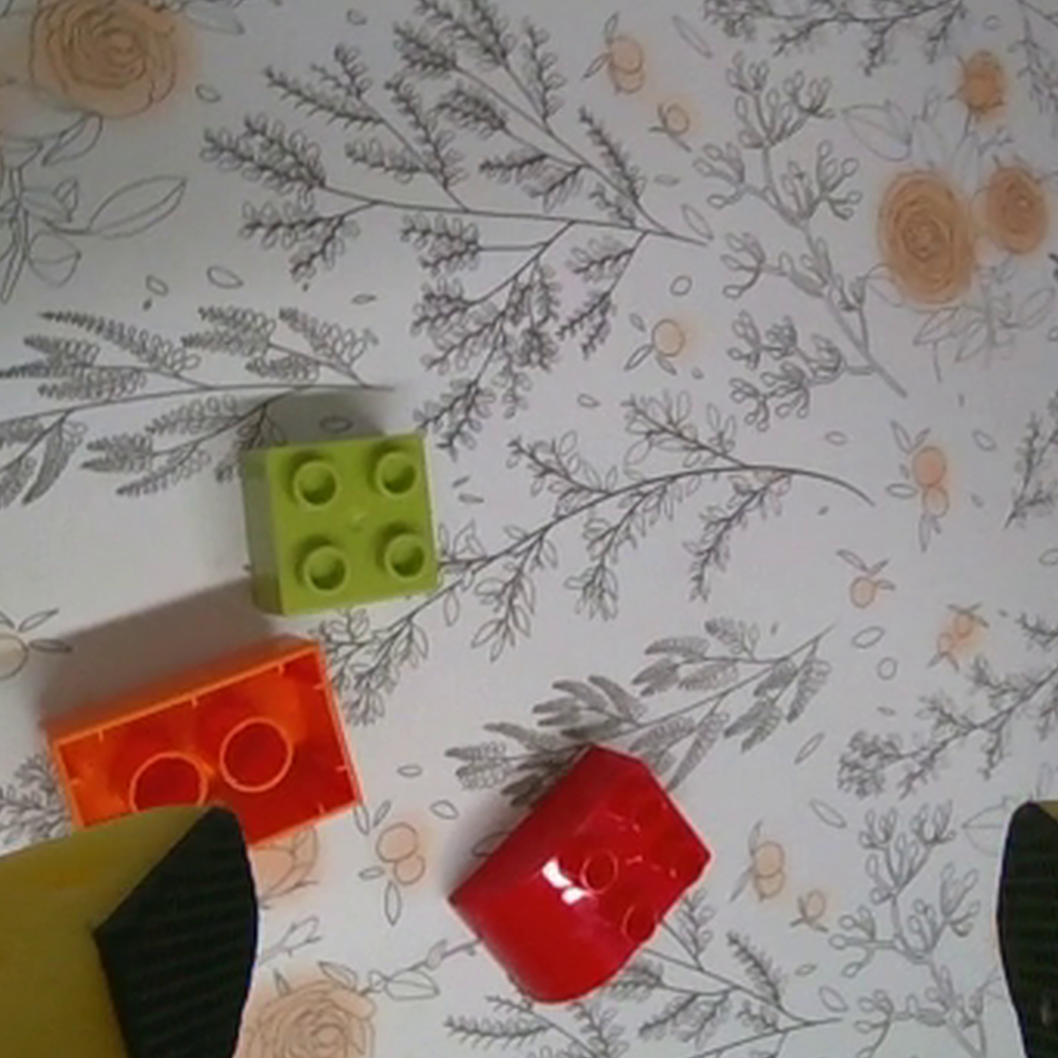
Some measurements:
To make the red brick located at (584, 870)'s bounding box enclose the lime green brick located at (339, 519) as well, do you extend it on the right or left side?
left

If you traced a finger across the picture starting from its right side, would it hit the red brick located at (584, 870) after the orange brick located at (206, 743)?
no

